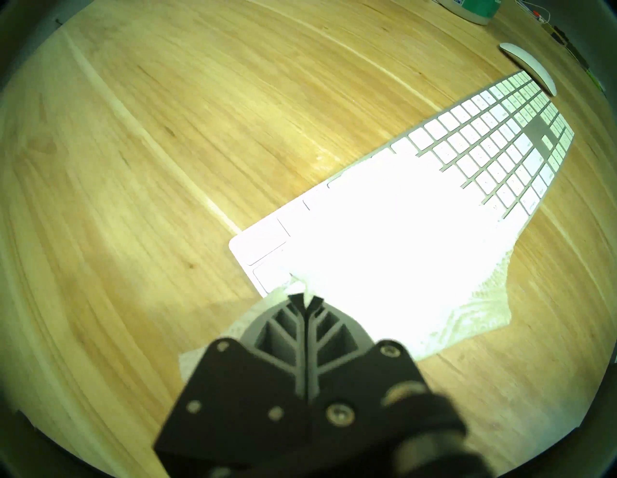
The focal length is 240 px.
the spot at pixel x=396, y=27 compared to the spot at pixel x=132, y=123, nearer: the spot at pixel x=132, y=123
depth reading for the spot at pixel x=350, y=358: 7.2 centimetres
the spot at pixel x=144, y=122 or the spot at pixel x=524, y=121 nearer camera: the spot at pixel x=144, y=122
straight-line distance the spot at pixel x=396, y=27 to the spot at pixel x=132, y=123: 29.6 centimetres
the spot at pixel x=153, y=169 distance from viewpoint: 15.1 centimetres
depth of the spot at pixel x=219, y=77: 18.2 centimetres
